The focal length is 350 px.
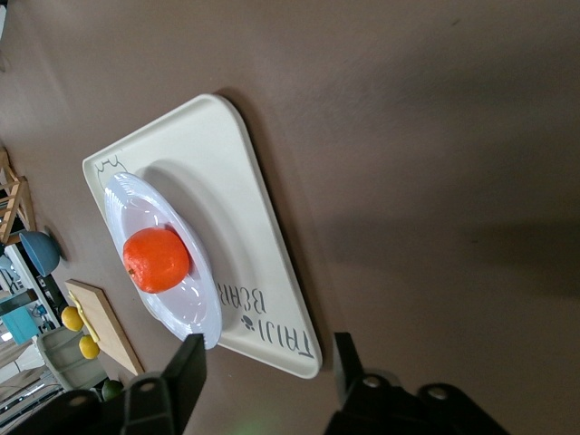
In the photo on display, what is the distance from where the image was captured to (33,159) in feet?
2.476

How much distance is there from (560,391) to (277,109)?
9.15 inches

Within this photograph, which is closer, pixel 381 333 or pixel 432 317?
pixel 432 317

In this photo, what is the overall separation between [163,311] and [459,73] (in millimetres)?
493

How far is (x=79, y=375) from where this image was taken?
1.952m

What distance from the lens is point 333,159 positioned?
22.5 cm

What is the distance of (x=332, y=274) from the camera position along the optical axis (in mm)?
268

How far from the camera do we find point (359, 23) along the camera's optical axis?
7.08 inches

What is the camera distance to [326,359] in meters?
0.318

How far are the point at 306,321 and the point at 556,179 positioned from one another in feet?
0.690

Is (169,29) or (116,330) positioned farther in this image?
(116,330)

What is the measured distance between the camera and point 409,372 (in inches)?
10.05

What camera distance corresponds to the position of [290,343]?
1.117 ft

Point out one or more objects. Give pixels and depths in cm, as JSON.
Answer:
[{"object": "plate", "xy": [136, 199], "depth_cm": 41.1}, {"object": "tray", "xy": [227, 180], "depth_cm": 30.1}]

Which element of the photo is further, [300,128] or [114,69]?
[114,69]

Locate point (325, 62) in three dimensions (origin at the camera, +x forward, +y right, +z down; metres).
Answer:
(0.201, 0.019, -0.090)

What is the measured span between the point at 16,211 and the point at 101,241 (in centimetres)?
50.6

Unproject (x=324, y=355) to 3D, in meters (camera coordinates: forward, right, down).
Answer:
(0.317, 0.030, 0.124)
